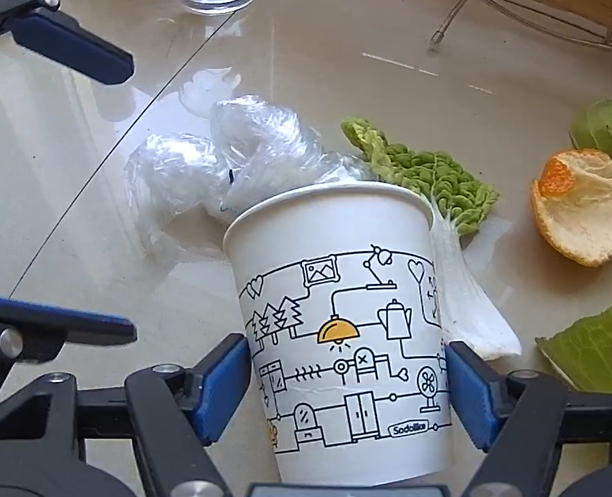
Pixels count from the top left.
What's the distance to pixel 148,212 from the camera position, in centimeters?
~24.4 cm
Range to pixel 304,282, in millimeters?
~124 mm
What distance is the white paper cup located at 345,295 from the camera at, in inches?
~4.8 in
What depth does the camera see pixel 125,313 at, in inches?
~8.4 in
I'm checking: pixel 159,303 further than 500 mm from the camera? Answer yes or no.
no
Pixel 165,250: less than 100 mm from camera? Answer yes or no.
no
